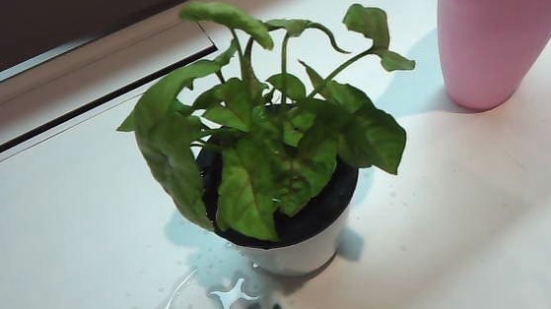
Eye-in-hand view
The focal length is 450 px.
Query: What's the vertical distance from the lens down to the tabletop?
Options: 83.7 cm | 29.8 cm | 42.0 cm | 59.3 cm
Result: 42.0 cm
